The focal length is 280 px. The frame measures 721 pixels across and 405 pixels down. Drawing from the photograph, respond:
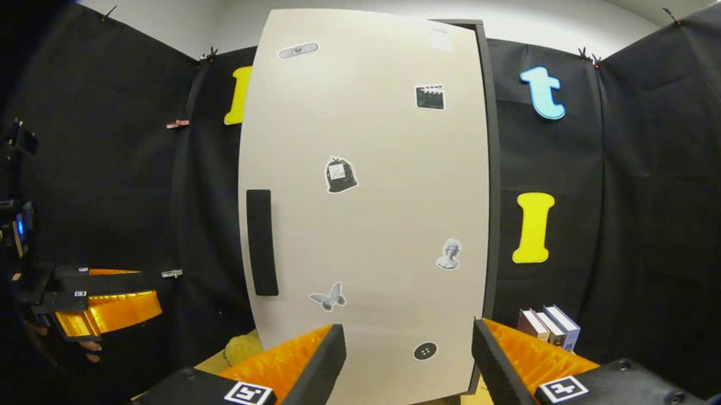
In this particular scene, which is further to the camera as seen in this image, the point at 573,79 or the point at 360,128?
the point at 573,79

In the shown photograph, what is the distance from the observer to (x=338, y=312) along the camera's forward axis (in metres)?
0.352

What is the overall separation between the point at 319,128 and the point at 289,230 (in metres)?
0.151

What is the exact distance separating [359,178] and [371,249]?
0.344ft

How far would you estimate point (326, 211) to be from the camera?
0.347 meters

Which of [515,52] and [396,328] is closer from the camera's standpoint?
[396,328]

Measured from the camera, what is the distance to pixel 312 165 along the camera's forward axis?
34.2cm

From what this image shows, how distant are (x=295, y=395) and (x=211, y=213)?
3.466 feet

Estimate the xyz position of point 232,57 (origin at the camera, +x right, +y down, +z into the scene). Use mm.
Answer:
(-601, -719, 984)

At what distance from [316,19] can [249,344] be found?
0.890 meters

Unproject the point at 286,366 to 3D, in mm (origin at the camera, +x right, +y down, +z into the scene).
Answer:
(-37, 83, 102)

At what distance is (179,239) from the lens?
954 mm

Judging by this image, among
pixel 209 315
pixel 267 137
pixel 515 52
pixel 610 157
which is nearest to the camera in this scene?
pixel 267 137

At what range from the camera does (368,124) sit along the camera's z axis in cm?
34.7

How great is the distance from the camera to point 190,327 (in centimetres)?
93.7

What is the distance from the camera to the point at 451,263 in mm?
367

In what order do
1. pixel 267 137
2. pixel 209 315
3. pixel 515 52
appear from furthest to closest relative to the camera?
1. pixel 209 315
2. pixel 515 52
3. pixel 267 137

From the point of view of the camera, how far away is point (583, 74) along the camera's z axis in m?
0.779

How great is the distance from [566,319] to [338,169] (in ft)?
2.027

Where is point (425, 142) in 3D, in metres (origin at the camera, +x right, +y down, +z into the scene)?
(0.086, -0.092, 0.356)

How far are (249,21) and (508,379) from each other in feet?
5.139

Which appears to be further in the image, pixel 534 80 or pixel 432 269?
pixel 534 80

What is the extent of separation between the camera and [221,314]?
1.004m
